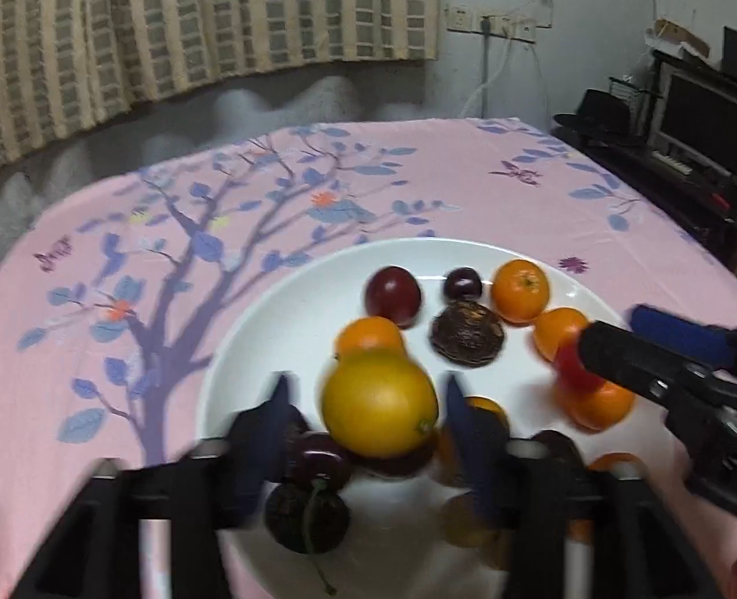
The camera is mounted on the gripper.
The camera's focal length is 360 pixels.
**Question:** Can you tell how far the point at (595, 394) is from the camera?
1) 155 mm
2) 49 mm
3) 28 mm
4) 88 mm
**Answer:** 1

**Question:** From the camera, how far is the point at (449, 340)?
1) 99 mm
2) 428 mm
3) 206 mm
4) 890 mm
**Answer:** 3

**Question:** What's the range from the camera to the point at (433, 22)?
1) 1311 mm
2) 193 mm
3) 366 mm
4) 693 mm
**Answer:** 4

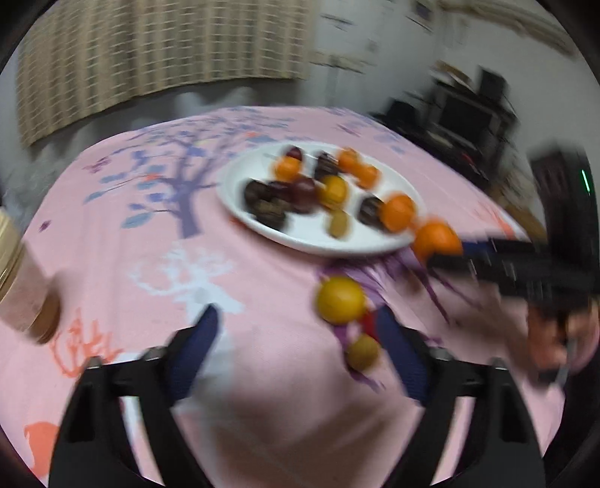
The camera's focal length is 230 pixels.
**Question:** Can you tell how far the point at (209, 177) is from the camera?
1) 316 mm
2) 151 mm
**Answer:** 1

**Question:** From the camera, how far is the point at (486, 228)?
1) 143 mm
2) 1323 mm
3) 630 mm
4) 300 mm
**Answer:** 4

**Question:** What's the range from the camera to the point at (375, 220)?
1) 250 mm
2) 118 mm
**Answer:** 1

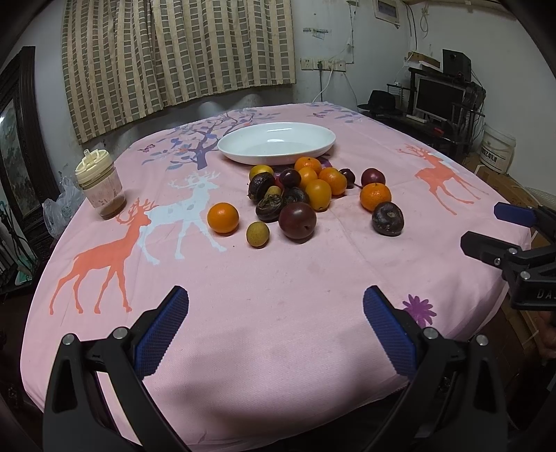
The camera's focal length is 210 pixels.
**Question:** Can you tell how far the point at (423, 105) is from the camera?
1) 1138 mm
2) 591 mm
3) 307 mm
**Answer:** 1

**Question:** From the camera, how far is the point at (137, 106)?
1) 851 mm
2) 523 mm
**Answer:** 1

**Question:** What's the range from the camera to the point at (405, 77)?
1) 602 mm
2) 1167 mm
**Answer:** 2

